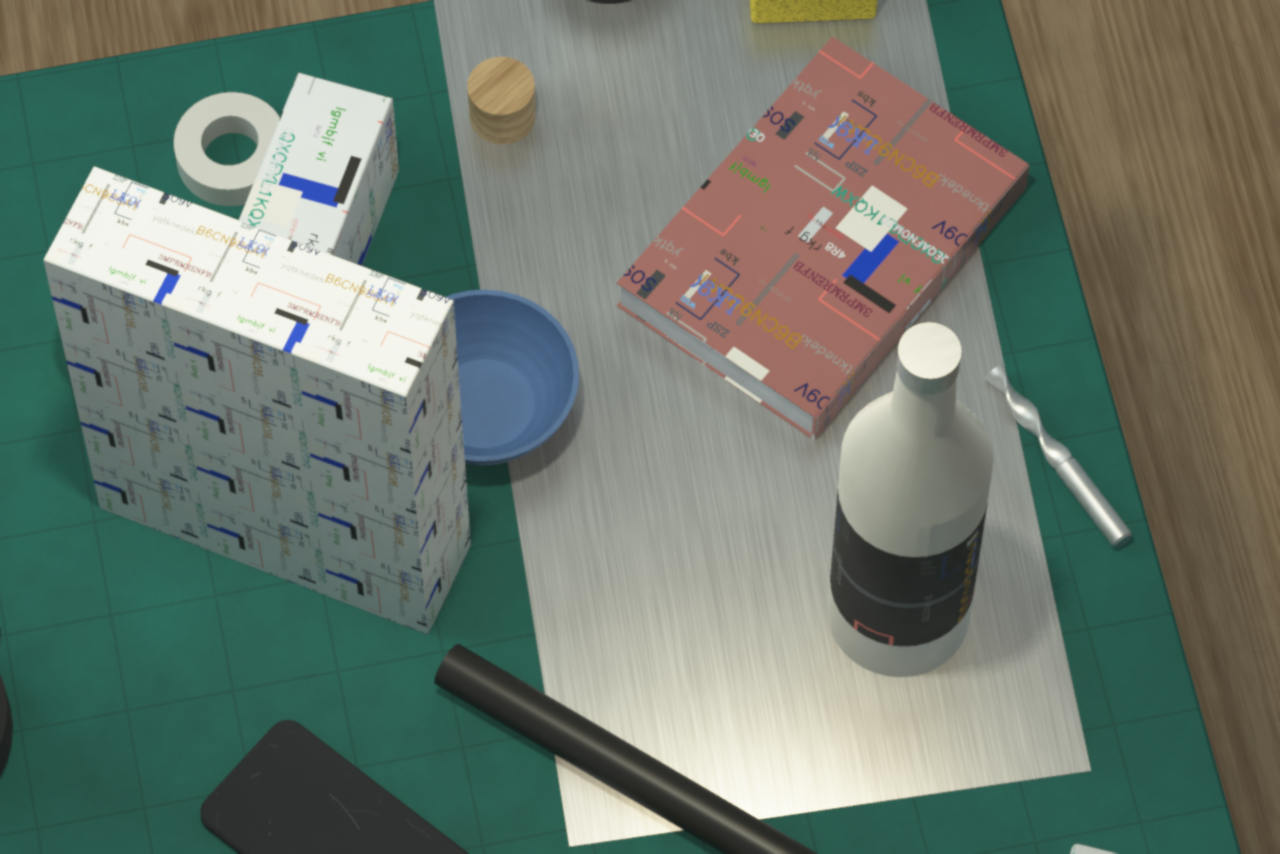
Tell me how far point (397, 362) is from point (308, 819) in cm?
30.5

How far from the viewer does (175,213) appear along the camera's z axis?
7.730 ft

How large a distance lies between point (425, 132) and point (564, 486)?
0.768ft

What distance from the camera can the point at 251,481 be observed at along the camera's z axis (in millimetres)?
2478

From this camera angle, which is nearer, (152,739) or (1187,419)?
(152,739)

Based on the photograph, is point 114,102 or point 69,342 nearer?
point 69,342

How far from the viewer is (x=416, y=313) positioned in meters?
2.331

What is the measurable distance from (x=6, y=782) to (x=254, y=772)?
130 mm

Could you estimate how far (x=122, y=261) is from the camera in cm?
234.4

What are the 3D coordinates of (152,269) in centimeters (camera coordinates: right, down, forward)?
(-23.7, -7.6, 234.2)

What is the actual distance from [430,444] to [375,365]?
9.4cm

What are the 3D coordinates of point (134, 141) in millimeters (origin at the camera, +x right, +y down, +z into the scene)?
(-282, -160, 2697)

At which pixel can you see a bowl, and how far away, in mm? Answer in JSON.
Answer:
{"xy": [510, 374], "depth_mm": 2626}

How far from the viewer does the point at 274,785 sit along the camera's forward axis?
251.4cm

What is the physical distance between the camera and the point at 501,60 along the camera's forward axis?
8.799 ft

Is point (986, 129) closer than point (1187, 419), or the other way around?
point (986, 129)

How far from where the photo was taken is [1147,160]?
147.83 inches

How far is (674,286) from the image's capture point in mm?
2625
